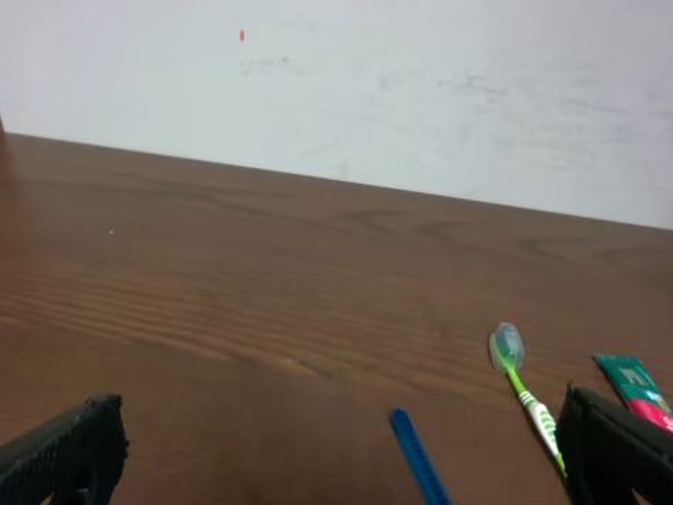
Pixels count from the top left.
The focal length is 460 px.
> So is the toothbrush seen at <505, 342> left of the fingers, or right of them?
right
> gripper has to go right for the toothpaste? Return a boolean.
true
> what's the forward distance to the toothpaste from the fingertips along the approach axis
0.198 m
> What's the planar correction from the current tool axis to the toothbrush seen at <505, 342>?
right by 0.130 m, down by 0.139 m
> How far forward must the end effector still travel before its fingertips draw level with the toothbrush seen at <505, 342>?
0.208 m
